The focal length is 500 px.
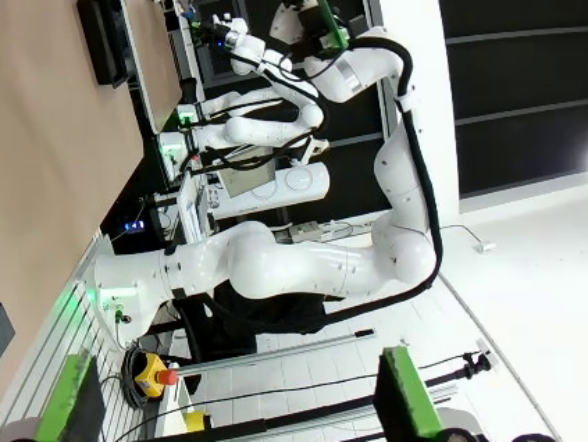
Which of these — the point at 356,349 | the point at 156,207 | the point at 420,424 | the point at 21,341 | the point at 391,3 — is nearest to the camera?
the point at 420,424

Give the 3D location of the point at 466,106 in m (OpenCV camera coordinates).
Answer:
(1.915, -1.249, 5.253)

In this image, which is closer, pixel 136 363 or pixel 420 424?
pixel 420 424

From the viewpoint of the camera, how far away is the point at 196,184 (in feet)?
8.529

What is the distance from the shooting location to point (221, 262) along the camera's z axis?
1031mm

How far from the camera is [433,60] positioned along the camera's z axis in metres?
4.790

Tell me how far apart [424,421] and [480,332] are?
13.488ft

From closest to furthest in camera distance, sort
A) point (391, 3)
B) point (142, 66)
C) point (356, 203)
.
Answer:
point (142, 66) → point (391, 3) → point (356, 203)

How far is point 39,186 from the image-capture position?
512 mm

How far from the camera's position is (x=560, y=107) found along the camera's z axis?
211.71 inches

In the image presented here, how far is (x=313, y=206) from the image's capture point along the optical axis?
18.230 ft

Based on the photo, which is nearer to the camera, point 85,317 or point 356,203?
point 85,317

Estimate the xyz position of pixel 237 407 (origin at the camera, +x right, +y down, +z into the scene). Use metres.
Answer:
(-0.423, 1.457, 3.725)

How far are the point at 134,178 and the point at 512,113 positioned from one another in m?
4.706

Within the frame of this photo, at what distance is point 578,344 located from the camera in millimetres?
3439

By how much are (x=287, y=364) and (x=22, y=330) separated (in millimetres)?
3847

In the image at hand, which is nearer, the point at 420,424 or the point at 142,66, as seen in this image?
the point at 420,424

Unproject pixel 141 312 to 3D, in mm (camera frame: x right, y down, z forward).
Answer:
(-322, 194, 1023)

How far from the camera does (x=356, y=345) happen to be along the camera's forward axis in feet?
13.605

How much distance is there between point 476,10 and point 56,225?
534.4cm

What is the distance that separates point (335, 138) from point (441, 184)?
126.1 cm

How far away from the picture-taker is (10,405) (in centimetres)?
57.2

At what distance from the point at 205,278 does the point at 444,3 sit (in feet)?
15.667
